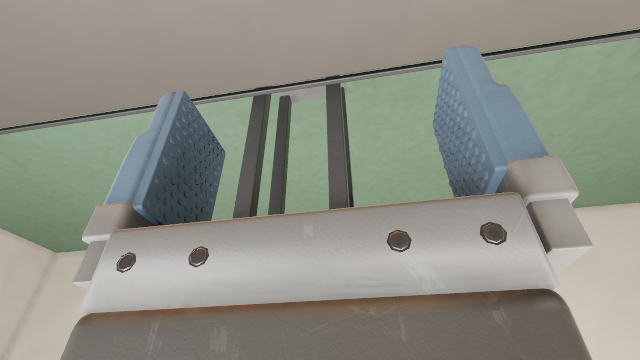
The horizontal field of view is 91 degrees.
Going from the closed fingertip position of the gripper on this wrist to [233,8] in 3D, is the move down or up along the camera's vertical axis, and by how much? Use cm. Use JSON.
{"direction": "up", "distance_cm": 16.4}

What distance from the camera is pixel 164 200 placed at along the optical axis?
10.0 cm

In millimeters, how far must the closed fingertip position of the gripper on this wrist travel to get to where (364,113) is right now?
1364

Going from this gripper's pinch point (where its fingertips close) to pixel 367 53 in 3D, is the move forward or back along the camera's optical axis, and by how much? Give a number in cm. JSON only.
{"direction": "forward", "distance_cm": 27.1}

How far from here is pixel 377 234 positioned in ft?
0.211

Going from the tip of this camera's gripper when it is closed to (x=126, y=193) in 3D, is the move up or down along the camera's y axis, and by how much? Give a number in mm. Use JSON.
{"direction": "down", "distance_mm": 33}

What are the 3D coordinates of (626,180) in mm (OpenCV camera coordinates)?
(1871, 3, 1911)

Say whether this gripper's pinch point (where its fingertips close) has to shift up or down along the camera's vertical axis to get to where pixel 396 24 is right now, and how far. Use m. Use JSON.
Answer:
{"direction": "up", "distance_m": 0.154}

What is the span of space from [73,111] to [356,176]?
150.4cm

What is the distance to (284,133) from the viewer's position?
0.702 metres

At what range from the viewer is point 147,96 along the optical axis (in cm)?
45.3

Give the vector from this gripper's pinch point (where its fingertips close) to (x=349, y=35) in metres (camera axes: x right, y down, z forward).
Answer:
(0.037, -0.146, 0.251)

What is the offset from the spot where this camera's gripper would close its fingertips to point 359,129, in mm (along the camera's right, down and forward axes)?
(195, -218, 1405)

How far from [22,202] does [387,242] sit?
2821 millimetres

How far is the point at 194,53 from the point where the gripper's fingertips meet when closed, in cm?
33.9

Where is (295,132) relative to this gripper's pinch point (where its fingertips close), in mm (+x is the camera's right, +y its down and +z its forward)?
(-120, -205, 1418)

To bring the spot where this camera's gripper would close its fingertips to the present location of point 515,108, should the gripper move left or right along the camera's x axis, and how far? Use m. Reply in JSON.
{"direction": "right", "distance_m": 0.054}

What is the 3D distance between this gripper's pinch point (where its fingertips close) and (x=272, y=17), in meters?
0.286

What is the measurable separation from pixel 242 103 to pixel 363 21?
1.112 m

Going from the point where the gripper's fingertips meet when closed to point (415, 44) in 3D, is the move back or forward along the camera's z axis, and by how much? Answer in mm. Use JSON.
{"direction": "forward", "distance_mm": 261}
